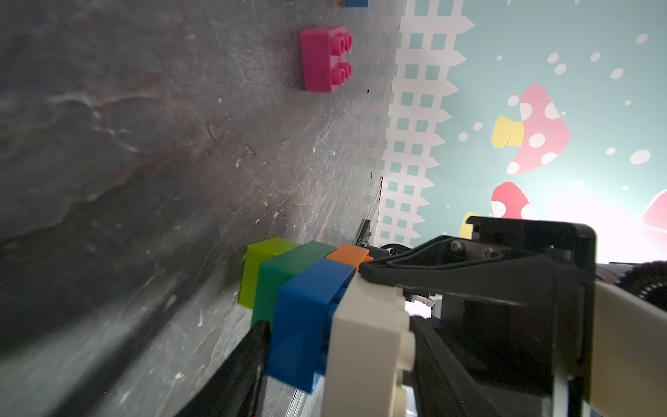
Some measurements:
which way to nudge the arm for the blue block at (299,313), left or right Left.
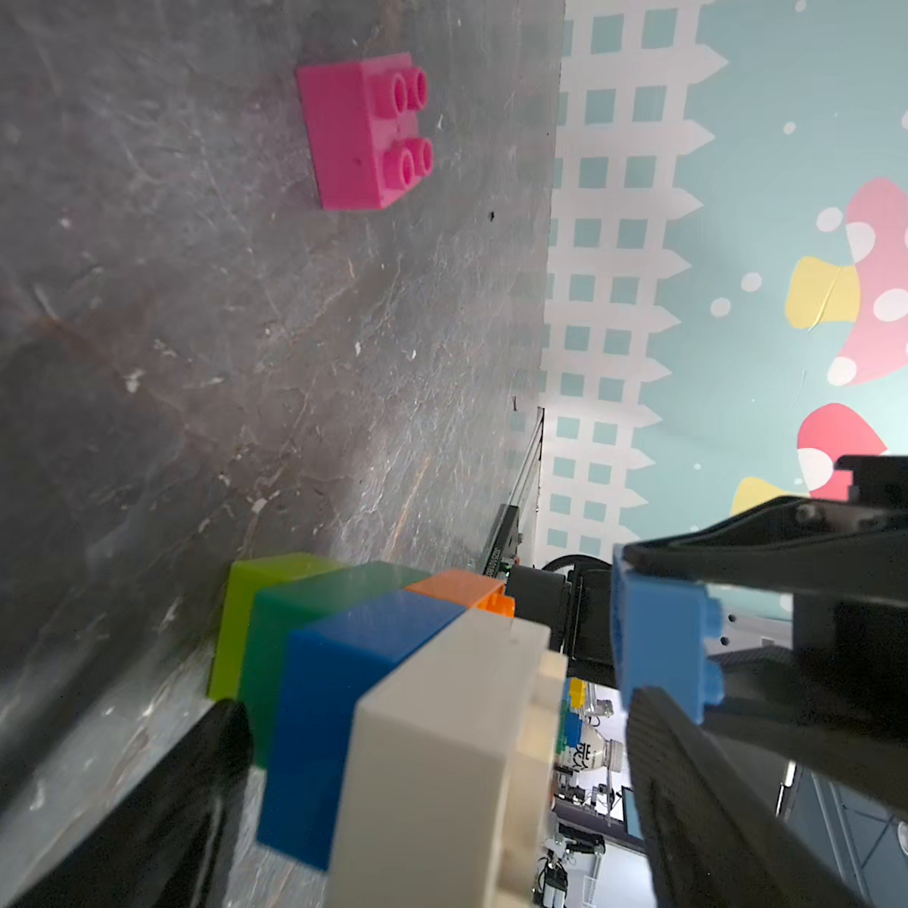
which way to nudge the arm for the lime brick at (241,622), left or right Left.
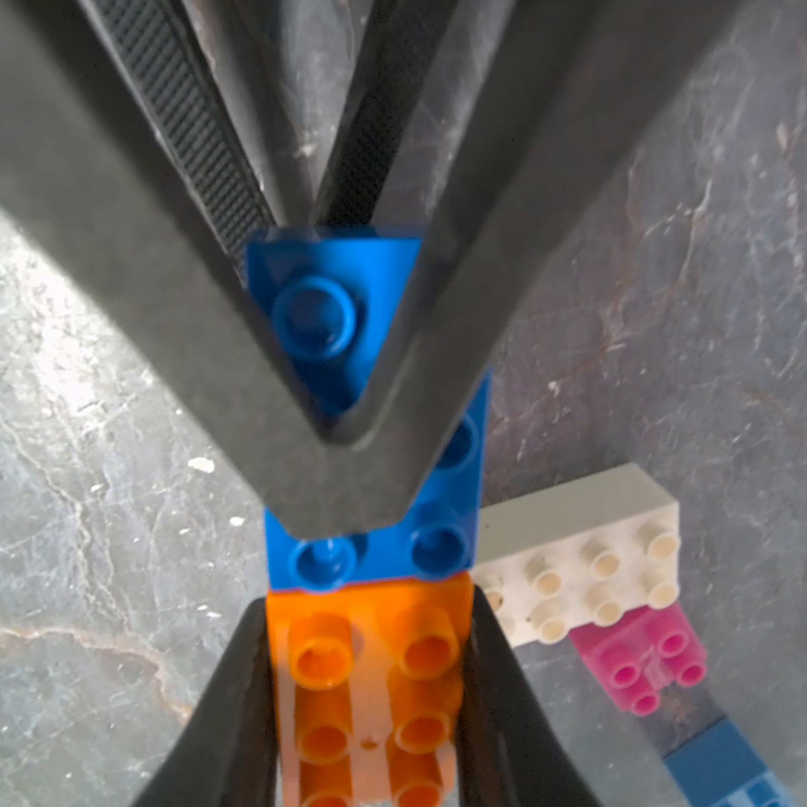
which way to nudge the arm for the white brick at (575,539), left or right Right.
